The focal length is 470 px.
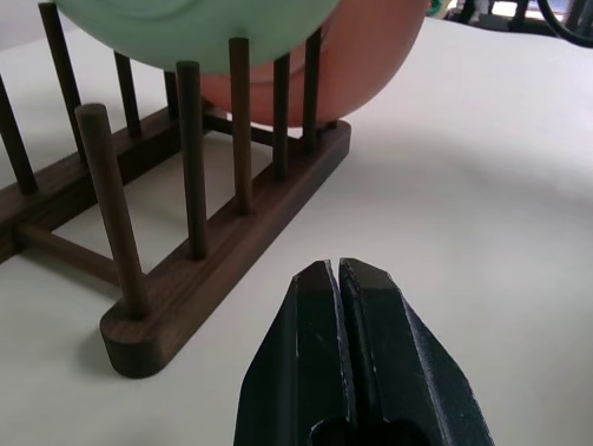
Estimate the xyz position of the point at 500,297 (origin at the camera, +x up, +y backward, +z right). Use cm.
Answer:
(-3.4, -21.1, 9.3)

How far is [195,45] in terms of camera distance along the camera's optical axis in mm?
206

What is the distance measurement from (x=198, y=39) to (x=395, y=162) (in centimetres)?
15.9

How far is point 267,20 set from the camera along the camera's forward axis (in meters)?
0.188

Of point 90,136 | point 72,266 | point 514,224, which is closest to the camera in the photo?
point 90,136

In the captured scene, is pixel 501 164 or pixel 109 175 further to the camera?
pixel 501 164

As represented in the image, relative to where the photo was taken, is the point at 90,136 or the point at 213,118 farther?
the point at 213,118

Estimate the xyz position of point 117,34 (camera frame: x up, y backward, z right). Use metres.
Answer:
(0.089, -0.220, -0.085)

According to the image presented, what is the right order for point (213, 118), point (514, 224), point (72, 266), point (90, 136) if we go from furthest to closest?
point (213, 118), point (514, 224), point (72, 266), point (90, 136)

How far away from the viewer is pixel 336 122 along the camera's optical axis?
1.025 feet

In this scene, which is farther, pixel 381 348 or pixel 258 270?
pixel 258 270

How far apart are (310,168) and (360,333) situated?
206mm

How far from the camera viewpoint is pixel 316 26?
20.1cm

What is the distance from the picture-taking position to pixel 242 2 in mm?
181

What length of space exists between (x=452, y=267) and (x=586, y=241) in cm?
8.6

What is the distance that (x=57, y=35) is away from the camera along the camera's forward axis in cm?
23.0

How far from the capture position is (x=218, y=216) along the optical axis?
228 millimetres

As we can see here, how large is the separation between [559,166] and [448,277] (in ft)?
0.524

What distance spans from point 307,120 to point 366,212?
0.211 feet

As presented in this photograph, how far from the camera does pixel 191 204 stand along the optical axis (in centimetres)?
18.9

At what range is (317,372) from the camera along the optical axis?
2.51 inches

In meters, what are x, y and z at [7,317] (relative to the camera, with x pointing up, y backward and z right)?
(-0.039, -0.188, -0.119)

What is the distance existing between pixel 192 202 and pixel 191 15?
0.077 metres
